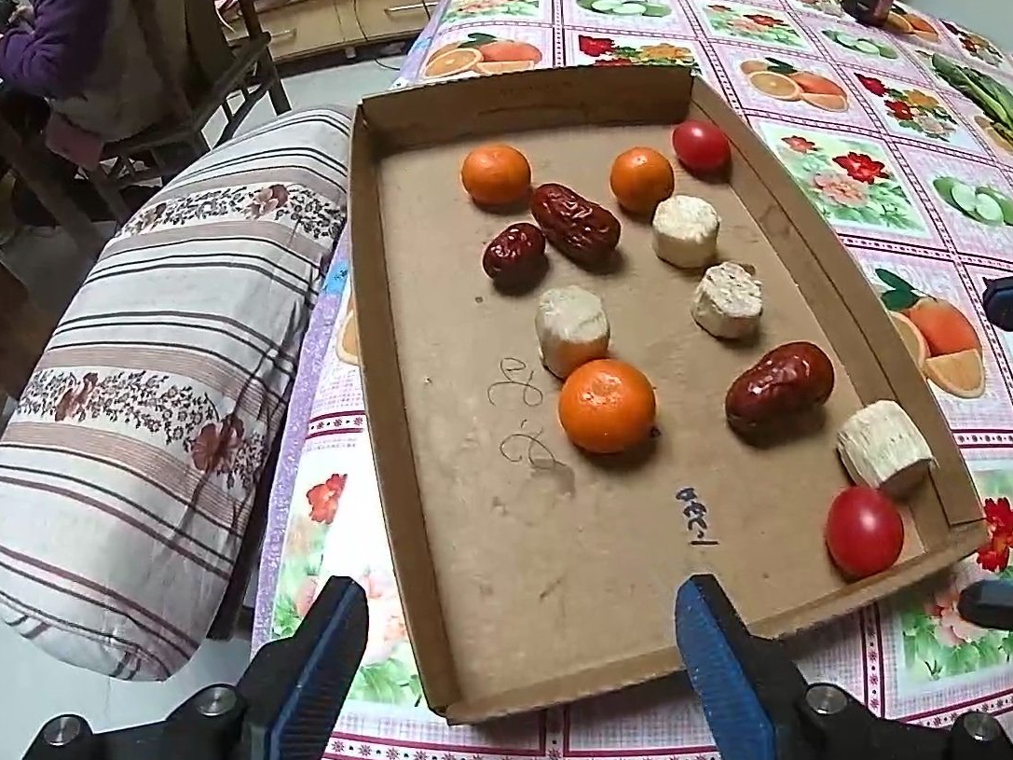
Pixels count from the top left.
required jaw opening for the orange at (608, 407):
3.4 centimeters
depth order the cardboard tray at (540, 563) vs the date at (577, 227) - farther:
The date
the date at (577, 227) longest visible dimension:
4.3 centimeters
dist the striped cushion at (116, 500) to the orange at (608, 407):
41.6 centimeters
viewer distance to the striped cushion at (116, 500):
38.8 centimeters
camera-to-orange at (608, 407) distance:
19.4 centimeters
